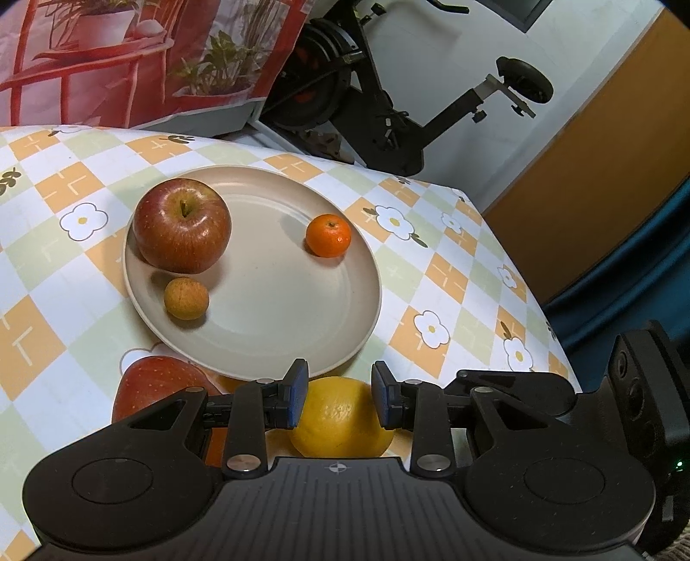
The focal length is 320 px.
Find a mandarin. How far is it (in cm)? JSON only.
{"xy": [329, 235], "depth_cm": 26.2}
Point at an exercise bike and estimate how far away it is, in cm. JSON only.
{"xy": [388, 108], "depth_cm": 89.6}
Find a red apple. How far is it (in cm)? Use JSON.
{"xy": [181, 227], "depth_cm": 17.0}
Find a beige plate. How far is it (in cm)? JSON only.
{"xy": [302, 328], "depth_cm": 23.1}
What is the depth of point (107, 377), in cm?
15.0
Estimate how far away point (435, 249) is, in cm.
38.1
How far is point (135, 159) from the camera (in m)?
0.252
